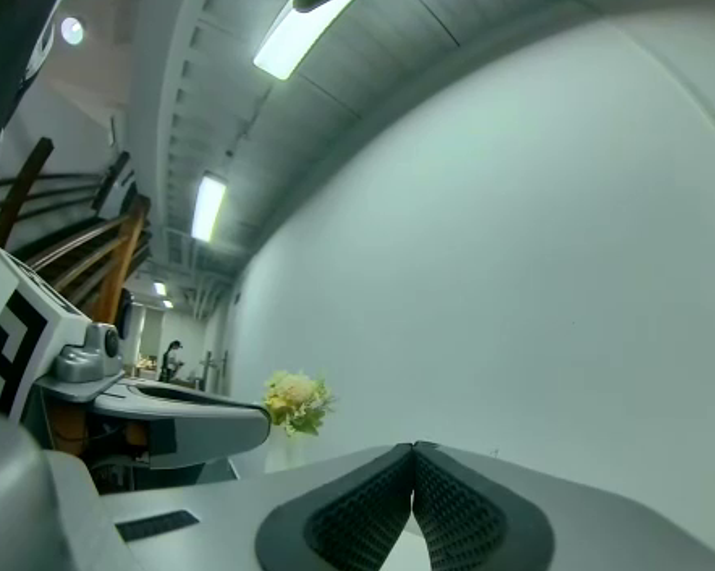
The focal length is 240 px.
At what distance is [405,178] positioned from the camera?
31.41 inches

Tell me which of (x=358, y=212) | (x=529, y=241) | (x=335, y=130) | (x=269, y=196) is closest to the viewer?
(x=529, y=241)

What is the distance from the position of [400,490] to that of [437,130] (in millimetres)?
943

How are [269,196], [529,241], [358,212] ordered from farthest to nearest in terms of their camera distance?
[269,196] > [358,212] > [529,241]

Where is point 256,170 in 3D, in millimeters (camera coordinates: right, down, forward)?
(-902, -998, 2086)

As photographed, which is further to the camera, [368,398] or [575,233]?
[368,398]

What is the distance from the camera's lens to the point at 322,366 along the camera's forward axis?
867 millimetres

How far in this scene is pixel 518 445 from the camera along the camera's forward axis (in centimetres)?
28.5

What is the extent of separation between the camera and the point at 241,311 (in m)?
2.580

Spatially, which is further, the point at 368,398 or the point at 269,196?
the point at 269,196

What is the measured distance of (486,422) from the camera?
1.134 feet

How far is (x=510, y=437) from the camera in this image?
30.1 cm

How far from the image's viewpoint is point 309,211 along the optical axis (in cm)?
155.5

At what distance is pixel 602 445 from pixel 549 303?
9.48 inches

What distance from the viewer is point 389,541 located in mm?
68

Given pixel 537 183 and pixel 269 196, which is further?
pixel 269 196

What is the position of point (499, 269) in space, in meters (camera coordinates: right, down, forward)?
(0.271, -0.037, 0.423)

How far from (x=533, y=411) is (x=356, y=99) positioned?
1728 mm

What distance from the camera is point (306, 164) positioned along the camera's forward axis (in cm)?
195.5

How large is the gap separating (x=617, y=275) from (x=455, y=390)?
0.354 metres

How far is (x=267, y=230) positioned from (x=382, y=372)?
2380 mm

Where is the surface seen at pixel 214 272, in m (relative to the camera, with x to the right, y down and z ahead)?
(-2.373, -0.249, 3.976)

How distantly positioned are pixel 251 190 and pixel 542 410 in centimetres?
270.6
